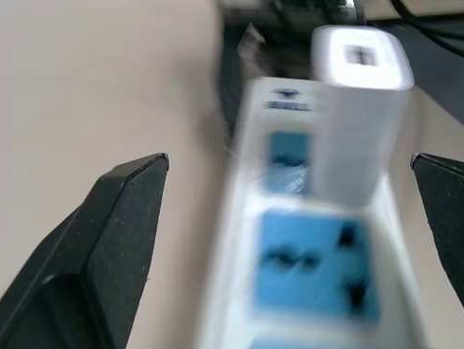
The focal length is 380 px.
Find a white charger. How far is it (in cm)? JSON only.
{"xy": [362, 67], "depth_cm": 10.8}
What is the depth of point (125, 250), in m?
0.072
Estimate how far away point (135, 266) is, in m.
0.078
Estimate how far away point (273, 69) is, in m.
0.214
